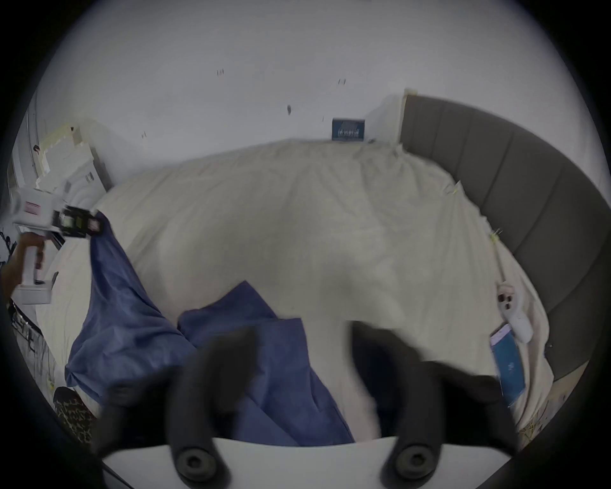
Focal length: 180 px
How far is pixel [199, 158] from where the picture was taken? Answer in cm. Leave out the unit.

90

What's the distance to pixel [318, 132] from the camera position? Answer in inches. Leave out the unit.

34

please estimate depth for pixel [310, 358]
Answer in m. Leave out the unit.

0.19

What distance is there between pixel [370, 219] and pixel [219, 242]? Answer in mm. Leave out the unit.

302

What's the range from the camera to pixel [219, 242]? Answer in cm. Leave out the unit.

33

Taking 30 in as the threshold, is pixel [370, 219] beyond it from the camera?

No.

